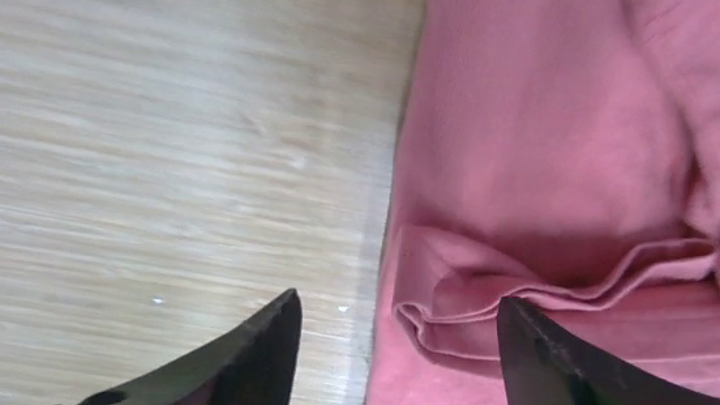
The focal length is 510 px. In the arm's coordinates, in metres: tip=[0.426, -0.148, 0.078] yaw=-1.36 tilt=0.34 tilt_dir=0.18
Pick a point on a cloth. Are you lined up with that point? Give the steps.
Cloth: at (615, 153)
Spot straight below the gripper: (403, 263)
Offset right in the image ≈ 0.072 m
Offset up in the image ≈ 0.027 m
Image right, in the arm's axes = (cos(yaw), sin(yaw)) = (cos(-1.36), sin(-1.36)) = (0.209, -0.978)
Image up, in the arm's axes = (-sin(yaw), cos(yaw)) = (0.978, 0.209)
Move = offset right × image right + offset up × image up = 0.072 × (0.209, -0.978) + 0.027 × (0.978, 0.209) = (0.041, -0.065) m
Target = tip + move = (0.426, -0.148) + (0.041, -0.065) = (0.467, -0.213) m
Distance to move = √(0.041² + (-0.065)²) = 0.077 m
Lined up (within 0.02 m)? 0.077 ≥ 0.02, so no
